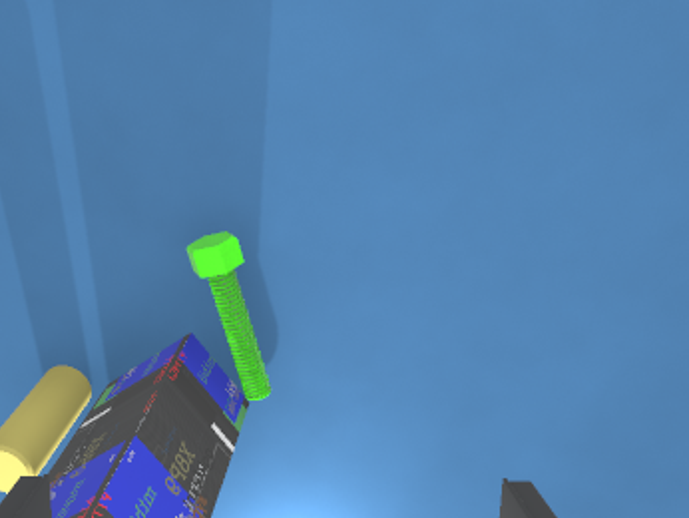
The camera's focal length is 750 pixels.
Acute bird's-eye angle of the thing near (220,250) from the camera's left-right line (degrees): 77
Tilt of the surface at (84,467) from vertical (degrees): 0
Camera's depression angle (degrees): 68
